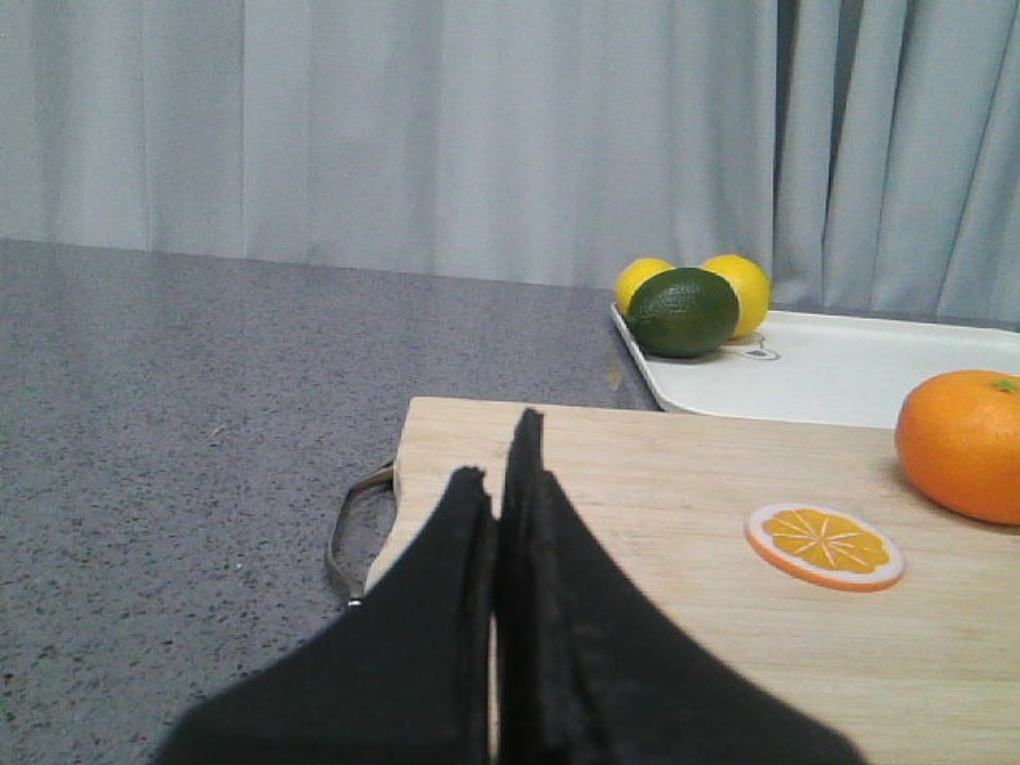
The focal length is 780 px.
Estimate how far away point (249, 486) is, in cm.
34.5
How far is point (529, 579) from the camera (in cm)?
9.2
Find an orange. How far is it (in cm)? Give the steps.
Location: (958, 426)
Edge pixels: (957, 372), (957, 510)
Size in the image = 510 - 372 = 138 px
Physical size ≈ 6.3 cm
Depth = focal length × physical size / size in the image = 780 × 6.3 / 138 = 35.6 cm
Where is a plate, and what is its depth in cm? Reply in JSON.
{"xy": [808, 367], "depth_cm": 58.4}
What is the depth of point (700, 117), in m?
0.739
